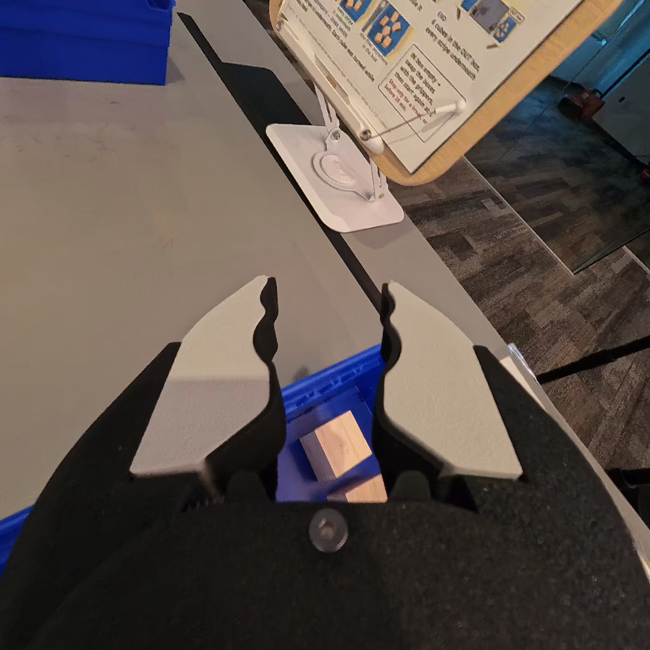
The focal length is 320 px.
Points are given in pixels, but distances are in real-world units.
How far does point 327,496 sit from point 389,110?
1.216 feet

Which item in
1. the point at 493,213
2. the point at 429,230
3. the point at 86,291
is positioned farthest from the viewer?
the point at 493,213

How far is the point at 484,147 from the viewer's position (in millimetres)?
2825

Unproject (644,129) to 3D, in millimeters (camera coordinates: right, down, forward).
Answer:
(4573, -2811, 4294)

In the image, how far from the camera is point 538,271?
6.832 ft

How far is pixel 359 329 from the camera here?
37.8 centimetres

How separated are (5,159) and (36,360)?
219 millimetres

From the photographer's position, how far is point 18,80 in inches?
14.00

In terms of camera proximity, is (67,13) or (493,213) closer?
(67,13)

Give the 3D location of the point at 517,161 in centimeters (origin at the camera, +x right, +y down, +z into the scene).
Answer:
(188.5, -160.6, 297.9)

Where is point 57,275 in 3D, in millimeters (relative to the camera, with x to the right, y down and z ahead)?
(-233, -45, 281)

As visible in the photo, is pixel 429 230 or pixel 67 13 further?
pixel 429 230

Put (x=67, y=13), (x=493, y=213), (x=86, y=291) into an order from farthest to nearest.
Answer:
(x=493, y=213), (x=67, y=13), (x=86, y=291)

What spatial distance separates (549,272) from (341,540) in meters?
2.633

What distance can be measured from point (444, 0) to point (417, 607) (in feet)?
1.340

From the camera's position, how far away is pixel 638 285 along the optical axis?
2640mm

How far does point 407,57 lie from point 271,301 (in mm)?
320

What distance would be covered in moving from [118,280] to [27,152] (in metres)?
0.176

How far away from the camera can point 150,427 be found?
0.228 feet

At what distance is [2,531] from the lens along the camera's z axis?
138 mm

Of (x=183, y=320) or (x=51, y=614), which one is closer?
(x=51, y=614)

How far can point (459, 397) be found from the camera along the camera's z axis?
0.250 ft

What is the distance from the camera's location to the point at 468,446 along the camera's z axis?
6.6 cm
